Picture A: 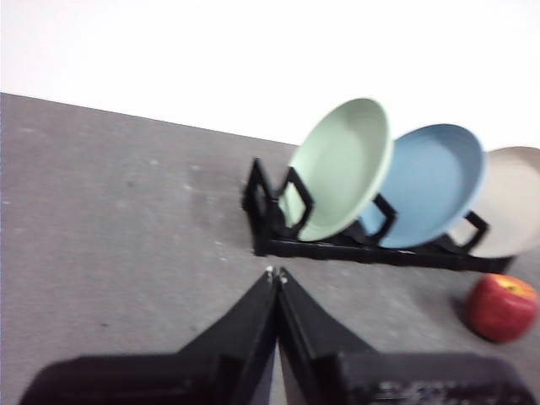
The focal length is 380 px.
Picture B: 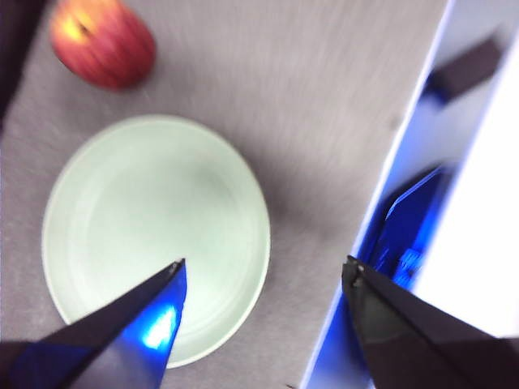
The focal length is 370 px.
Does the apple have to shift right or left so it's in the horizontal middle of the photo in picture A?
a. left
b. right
a
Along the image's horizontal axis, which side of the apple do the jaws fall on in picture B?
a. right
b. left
a
